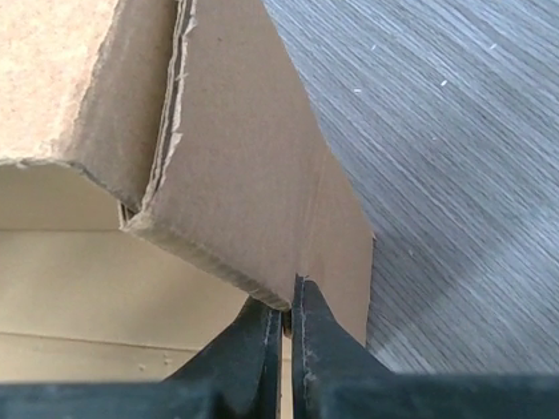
I need the actual distance from the spot at 281,212 to the spot at 509,217, not the on-screen one. Between the spot at 281,212 and the spot at 509,217, the distance is 13.9 centimetres.
I need the actual distance from the spot at 449,45 to the spot at 100,75, not the on-screen one. Between the spot at 449,45 and the spot at 100,75, the distance is 21.8 centimetres.
I need the actual distance from the spot at 190,124 to the spot at 306,184, not the on-screen one. Between the spot at 190,124 and the spot at 306,184, the distance is 6.0 centimetres.
Is the spot at 280,210 nearer to the point the photo was taken from than the spot at 509,217? Reply YES or NO. YES
From the camera, how far is the spot at 449,45? Seen from the camera, the spot at 449,45 lies at a depth of 24.9 centimetres.
